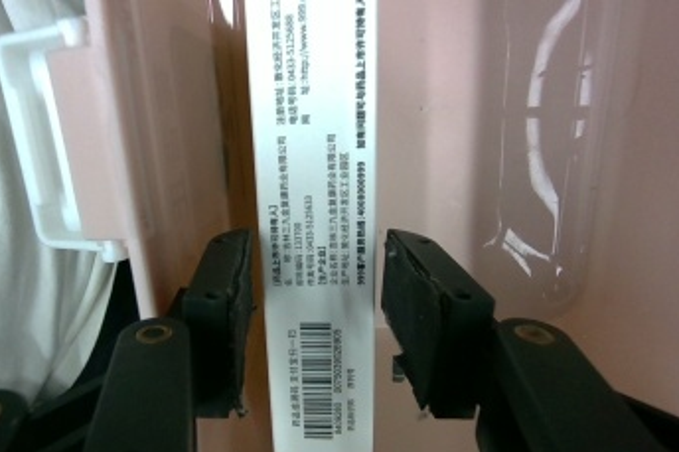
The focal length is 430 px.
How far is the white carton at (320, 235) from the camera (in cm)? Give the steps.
True size ≈ 2.2 cm
Edge pixels: (261, 235), (374, 235)
Apparent size = 374 - 261 = 113 px
Distance = focal length × true size / apparent size = 430 × 2.2 / 113 = 8.4 cm
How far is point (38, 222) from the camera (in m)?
0.099
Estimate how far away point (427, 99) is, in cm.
18.1
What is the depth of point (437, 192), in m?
0.191
